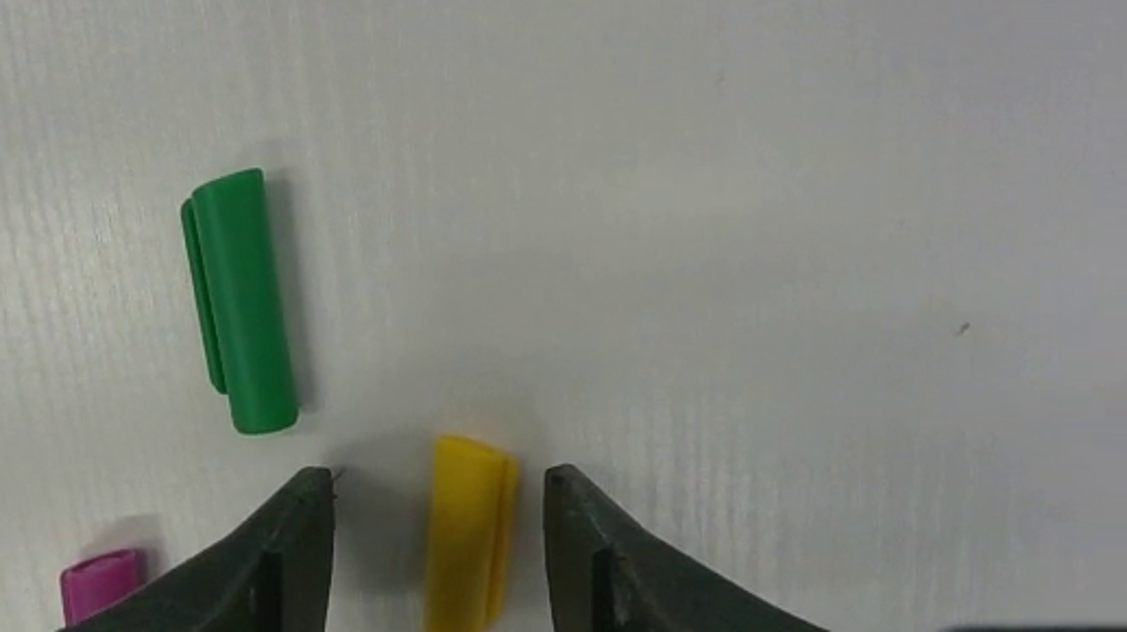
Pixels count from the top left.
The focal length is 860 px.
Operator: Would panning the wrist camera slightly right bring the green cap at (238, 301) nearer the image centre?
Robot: no
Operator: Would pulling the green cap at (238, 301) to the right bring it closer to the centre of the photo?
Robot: yes
